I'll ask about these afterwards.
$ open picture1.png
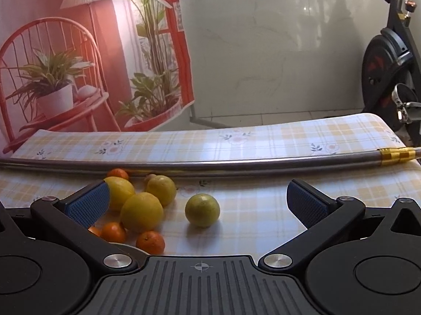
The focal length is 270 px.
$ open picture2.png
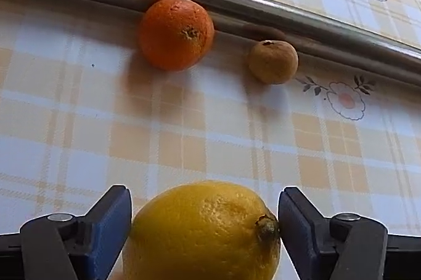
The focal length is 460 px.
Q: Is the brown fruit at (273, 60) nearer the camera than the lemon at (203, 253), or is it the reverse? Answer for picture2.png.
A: the lemon
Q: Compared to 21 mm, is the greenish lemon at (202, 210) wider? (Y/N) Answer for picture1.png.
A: Y
